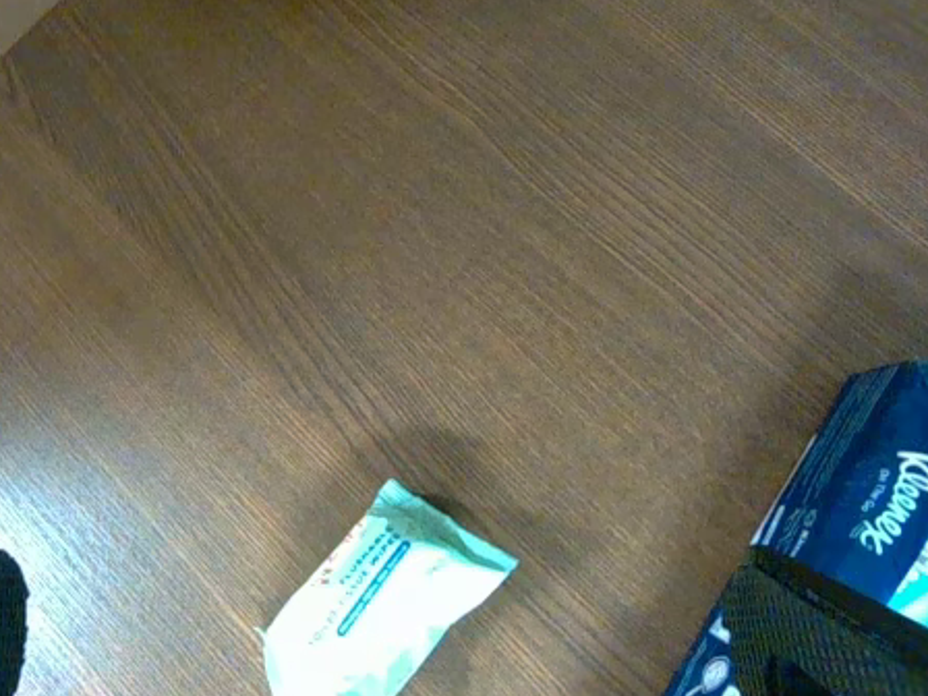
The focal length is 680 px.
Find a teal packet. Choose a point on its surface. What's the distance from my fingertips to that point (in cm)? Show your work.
Where the fingertips would meet: at (394, 587), depth ≈ 9.5 cm
Teal packet: at (411, 572), depth ≈ 28.8 cm
Ahead = object depth - fingertip depth = 28.8 - 9.5 = 19.3 cm
Right of the fingertips ≈ 0.5 cm
Down from the fingertips ≈ 6.2 cm
Distance = sqrt(ahead^2 + right^2 + down^2) = sqrt(19.3^2 + 0.5^2 + 6.2^2) = 20.3 cm
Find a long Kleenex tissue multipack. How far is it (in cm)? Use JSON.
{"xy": [918, 510], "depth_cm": 25.8}
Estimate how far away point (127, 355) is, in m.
0.374
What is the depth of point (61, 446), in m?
0.368
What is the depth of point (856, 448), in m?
0.279
